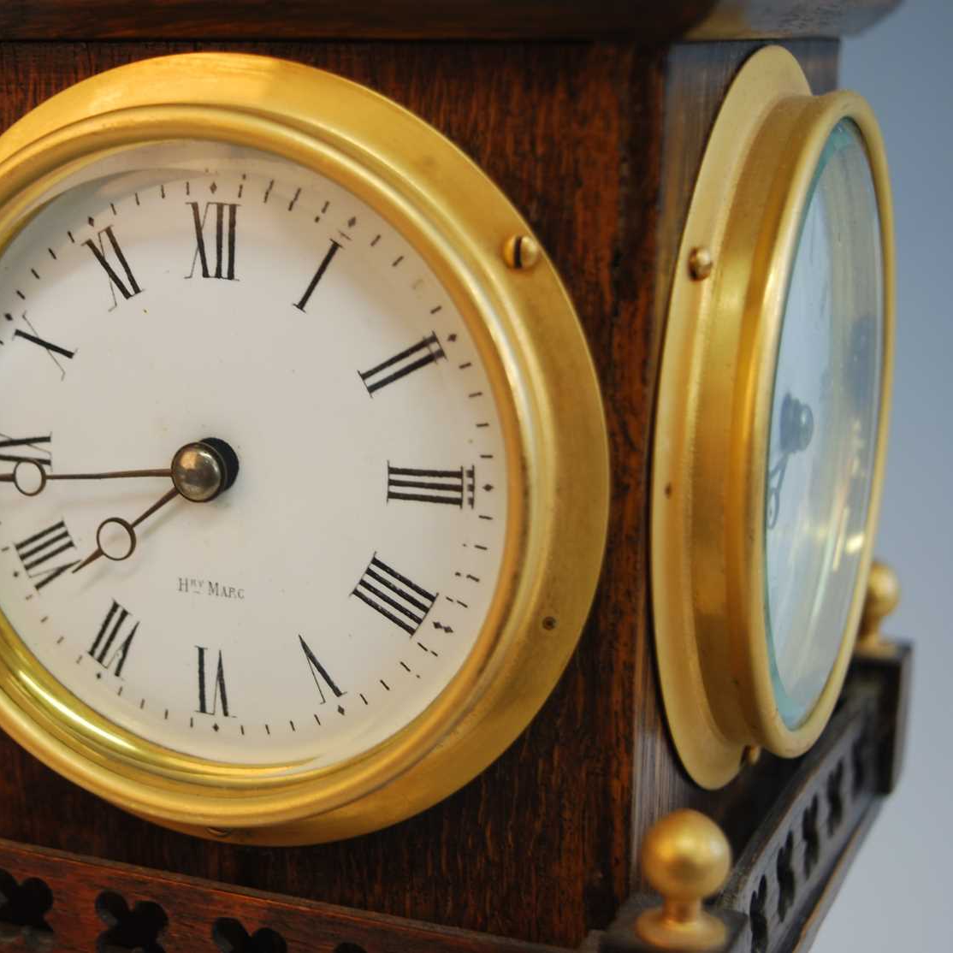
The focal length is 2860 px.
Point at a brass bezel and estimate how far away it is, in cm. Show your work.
Position in the image: (496, 323)
Opposite edges: (124, 67), (406, 811)
Apparent size = √((406 - 124)² + (811 - 67)²) = 796 px
Real size ≈ 10.7 cm
Distance from the camera = focal length · real size / apparent size = 2860 · 10.7 / 796 = 38.4 cm
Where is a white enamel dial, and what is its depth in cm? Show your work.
Position in the image: (298, 418)
Opposite edges: (103, 162), (359, 752)
Apparent size = √((359 - 103)² + (752 - 162)²) = 643 px
Real size ≈ 8.9 cm
Distance from the camera = focal length · real size / apparent size = 2860 · 8.9 / 643 = 39.6 cm
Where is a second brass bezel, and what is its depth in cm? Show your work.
Position in the image: (739, 416)
Opposite edges: (708, 785), (775, 46)
Apparent size = √((775 - 708)² + (785 - 46)²) = 742 px
Real size ≈ 10.0 cm
Distance from the camera = focal length · real size / apparent size = 2860 · 10.0 / 742 = 38.5 cm
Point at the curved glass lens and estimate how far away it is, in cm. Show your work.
Position in the image: (822, 428)
Opposite edges: (796, 725), (848, 120)
Apparent size = √((848 - 796)² + (725 - 120)²) = 607 px
Real size ≈ 9.0 cm
Distance from the camera = focal length · real size / apparent size = 2860 · 9.0 / 607 = 42.4 cm
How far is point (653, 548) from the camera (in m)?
0.380
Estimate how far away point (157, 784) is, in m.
0.404
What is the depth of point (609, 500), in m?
0.377
